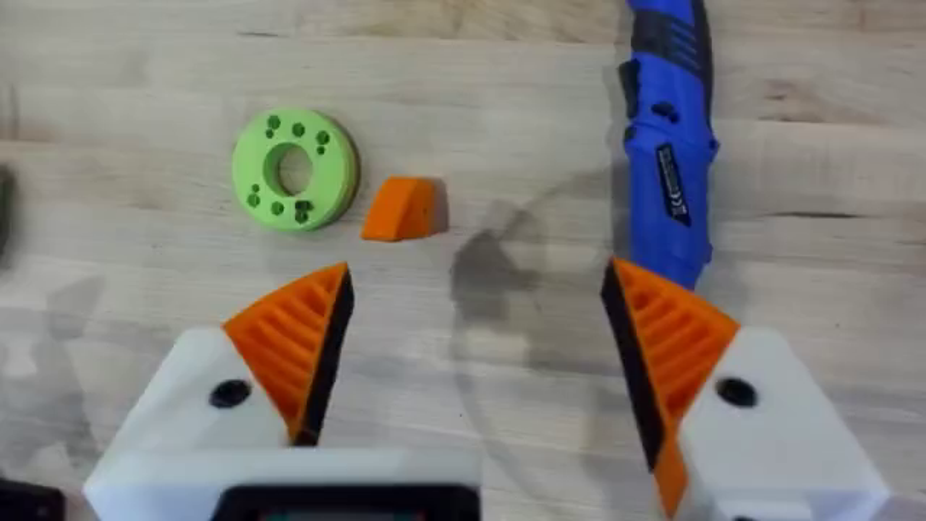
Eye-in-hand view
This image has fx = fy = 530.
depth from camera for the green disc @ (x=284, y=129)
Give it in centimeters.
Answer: Close to 36.8cm.
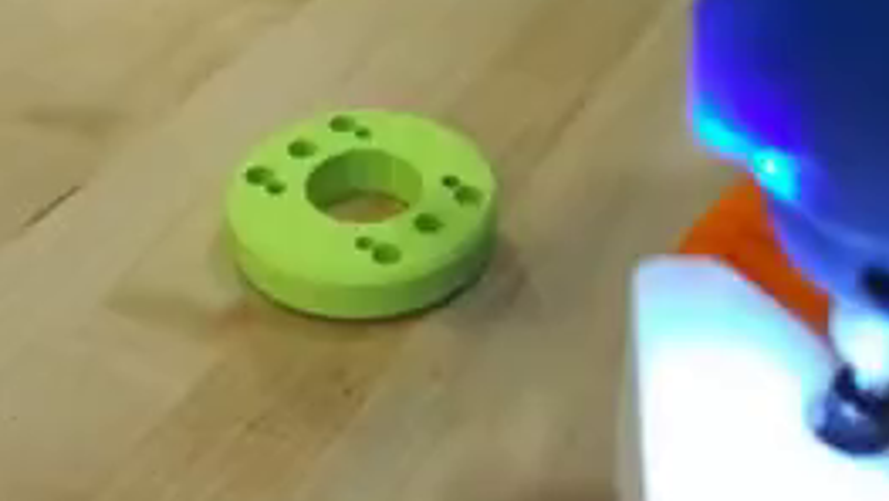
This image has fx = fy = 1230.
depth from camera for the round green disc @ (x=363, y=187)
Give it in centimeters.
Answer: Close to 41.9cm.
